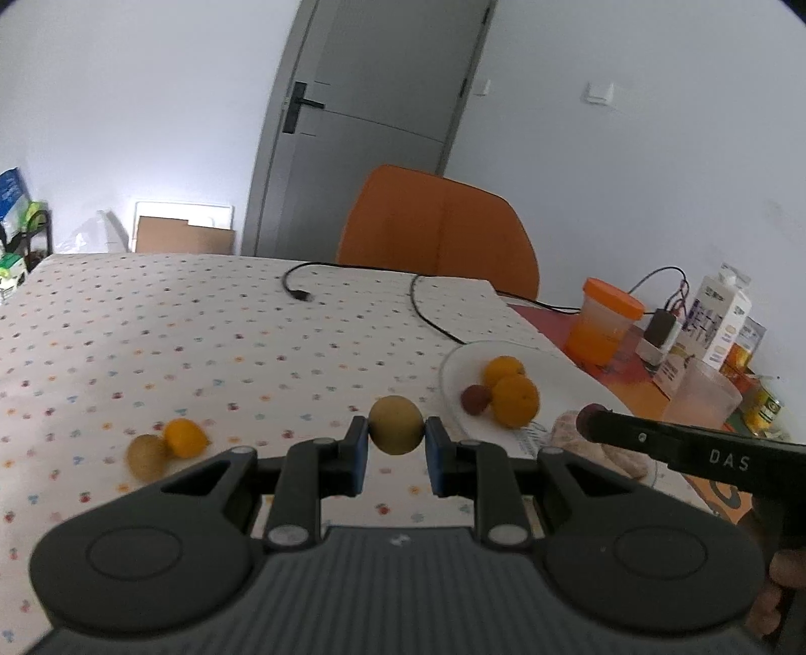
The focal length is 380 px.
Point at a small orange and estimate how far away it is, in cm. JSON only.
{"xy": [516, 399], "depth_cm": 28.3}
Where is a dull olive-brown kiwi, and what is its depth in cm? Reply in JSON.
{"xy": [396, 419], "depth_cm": 14.3}
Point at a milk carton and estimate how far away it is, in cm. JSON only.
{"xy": [720, 308], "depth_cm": 39.2}
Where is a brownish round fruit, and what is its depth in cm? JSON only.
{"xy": [477, 396], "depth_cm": 29.6}
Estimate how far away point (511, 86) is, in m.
1.247
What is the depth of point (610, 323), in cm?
46.5
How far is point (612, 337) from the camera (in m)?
0.474
